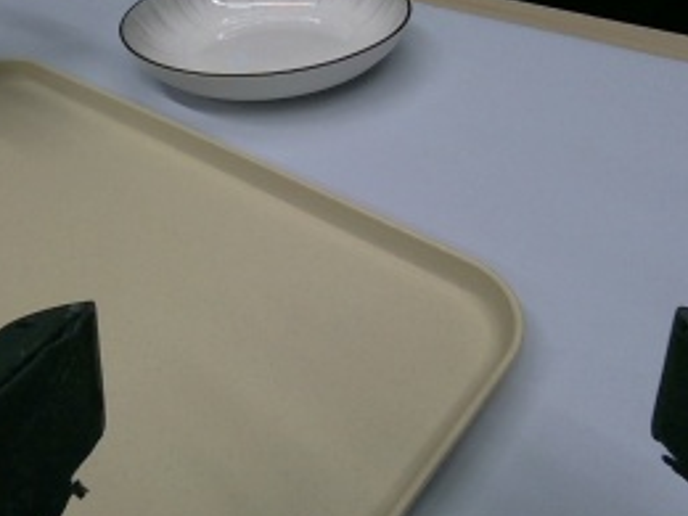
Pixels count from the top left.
Operator: How far from the camera would you say the point at [617, 371] is?
Robot: 203 millimeters.
Operator: Say which is more distant from the camera: the point at [641, 220] or the point at [408, 96].
Robot: The point at [408, 96].
Operator: Tell me whether the point at [416, 144] is closer to the camera than the point at [355, 41]. (Y/N)
Robot: Y.
Operator: So how far away from us is the point at [157, 33] in this picture?
Robot: 379 millimeters.
Operator: From this vantage point, how far off is the point at [654, 96]?
Robot: 337 millimeters.
